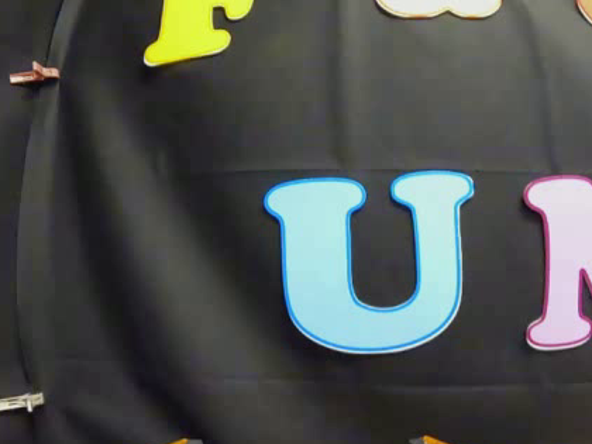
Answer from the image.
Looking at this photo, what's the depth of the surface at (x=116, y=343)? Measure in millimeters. 747 millimeters
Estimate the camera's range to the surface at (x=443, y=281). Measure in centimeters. 65.7 centimeters
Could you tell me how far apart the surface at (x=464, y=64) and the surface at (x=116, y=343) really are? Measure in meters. 0.834 meters
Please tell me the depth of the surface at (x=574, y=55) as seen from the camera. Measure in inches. 25.7 inches
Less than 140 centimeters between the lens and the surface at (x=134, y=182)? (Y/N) Y
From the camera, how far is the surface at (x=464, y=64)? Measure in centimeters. 69.7 centimeters
